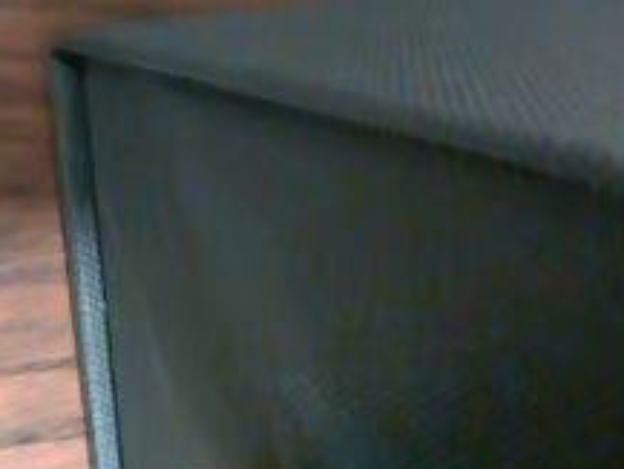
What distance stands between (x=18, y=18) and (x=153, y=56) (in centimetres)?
2.2

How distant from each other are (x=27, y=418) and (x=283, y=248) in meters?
0.056

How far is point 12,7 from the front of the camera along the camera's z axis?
10.8cm

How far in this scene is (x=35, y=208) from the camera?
4.59 inches

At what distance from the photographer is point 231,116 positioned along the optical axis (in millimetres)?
90

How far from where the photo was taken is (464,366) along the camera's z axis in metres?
0.072

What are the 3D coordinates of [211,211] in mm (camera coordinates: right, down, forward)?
(-11, -2, 95)

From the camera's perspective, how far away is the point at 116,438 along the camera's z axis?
5.15 inches

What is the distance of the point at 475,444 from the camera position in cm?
7.3

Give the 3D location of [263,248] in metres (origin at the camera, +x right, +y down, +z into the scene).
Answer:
(-0.005, 0.001, 0.090)

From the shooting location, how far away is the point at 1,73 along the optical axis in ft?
0.358

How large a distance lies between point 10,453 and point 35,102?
0.156 feet

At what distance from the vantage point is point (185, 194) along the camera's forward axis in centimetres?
9.9

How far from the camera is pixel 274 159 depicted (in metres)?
0.085

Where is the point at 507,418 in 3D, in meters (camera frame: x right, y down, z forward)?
(0.014, 0.013, 0.070)
